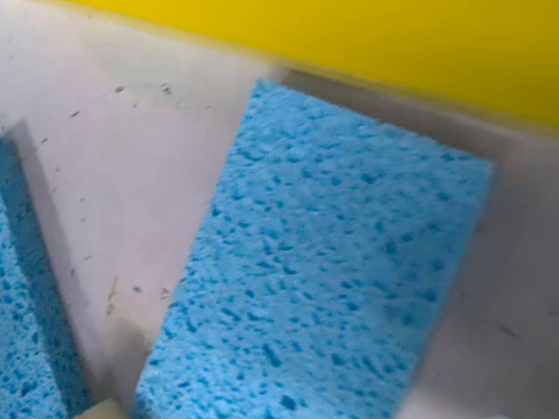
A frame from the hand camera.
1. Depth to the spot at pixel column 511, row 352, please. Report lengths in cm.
16
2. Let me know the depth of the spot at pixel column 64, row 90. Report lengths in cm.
22
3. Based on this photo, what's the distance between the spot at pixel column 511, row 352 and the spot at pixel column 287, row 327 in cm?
6
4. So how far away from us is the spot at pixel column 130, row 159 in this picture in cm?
21
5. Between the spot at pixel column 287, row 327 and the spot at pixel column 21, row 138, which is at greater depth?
spot at pixel column 21, row 138
